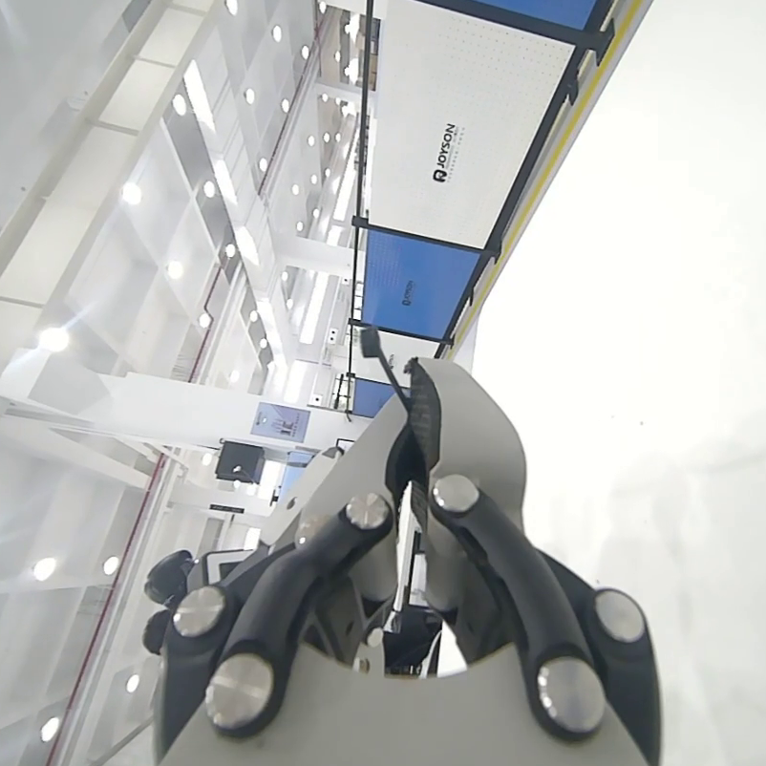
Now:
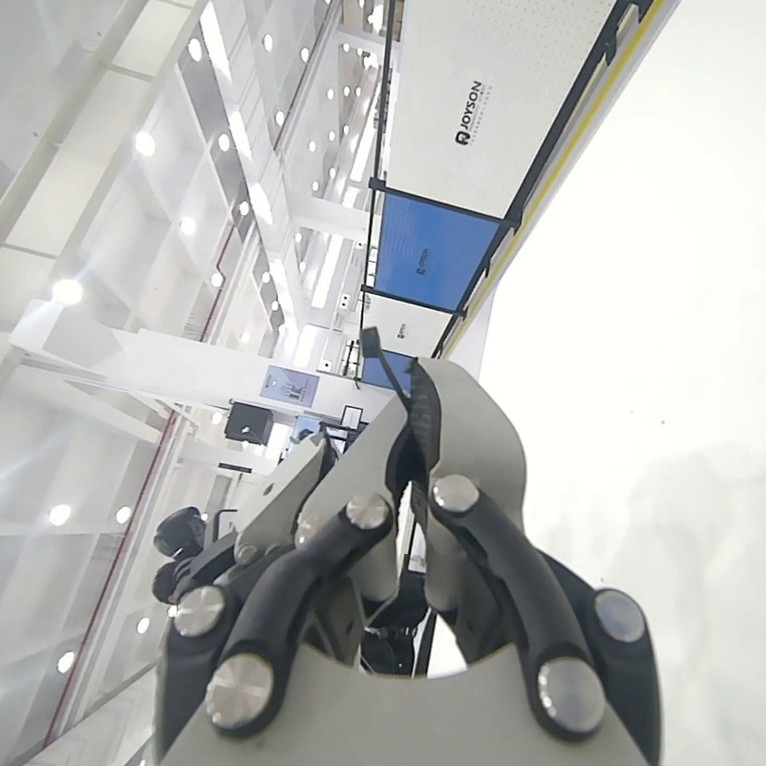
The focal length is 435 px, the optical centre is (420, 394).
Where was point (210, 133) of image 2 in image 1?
[196, 181]
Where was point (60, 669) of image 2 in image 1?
[44, 737]
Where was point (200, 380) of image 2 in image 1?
[189, 421]
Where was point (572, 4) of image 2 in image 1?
[534, 52]
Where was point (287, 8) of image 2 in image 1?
[267, 64]
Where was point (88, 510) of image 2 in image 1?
[74, 562]
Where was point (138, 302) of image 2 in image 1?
[126, 346]
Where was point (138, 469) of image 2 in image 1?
[127, 516]
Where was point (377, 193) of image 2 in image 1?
[360, 230]
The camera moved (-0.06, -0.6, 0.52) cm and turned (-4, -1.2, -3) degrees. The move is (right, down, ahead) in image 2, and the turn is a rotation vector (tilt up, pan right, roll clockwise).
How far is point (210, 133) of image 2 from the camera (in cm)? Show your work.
Match in image 1: (196, 181)
Lens distortion: small
Corrected for the turn = (196, 181) rotated by (4, 1.2, 3) degrees = (212, 133)
Parallax in x = 212 - 210 = 2 px, too small to triangulate
Depth ≈ 618.1 cm
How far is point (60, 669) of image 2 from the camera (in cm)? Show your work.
Match in image 1: (44, 737)
Lens distortion: too large to triangulate
Depth ≈ 575.3 cm
